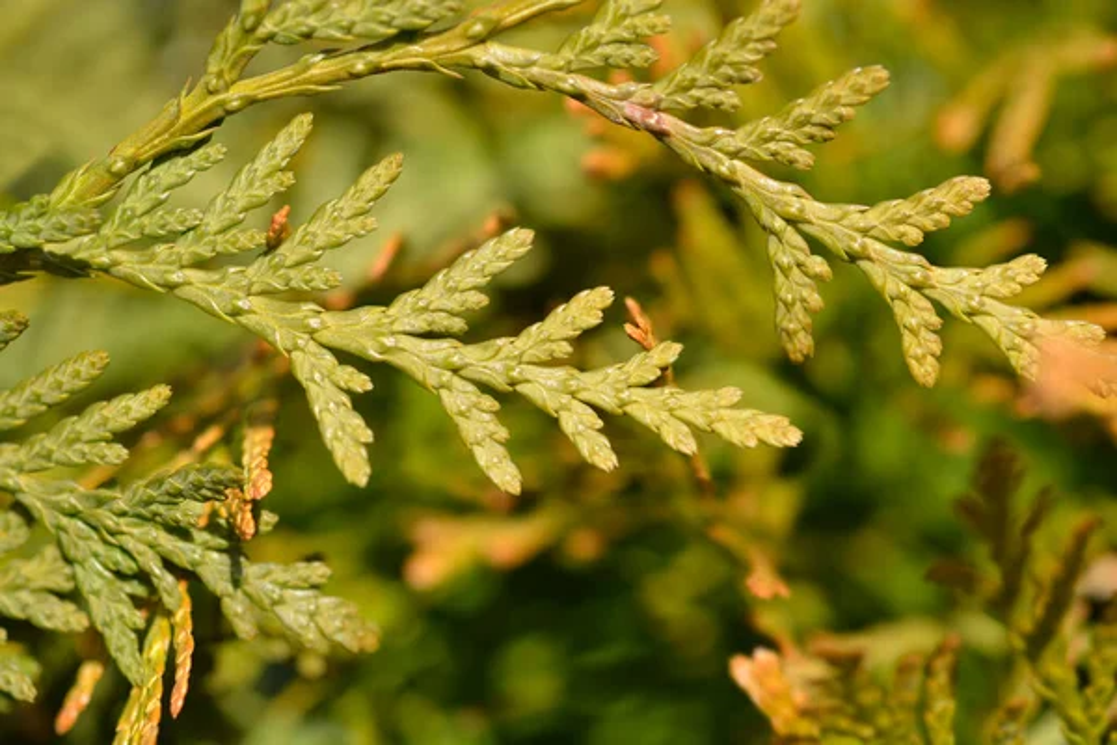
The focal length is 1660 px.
Q: In this image, is the conifer sprig seen at column 399, row 323 narrower than 10 mm?
A: No.
Q: How far from the camera would you say the brown dry leaf tip seen at column 183, row 649 is, in millimeters?
A: 117
Q: Measure longest side of the conifer sprig seen at column 399, row 323. [millimeters]
A: 51
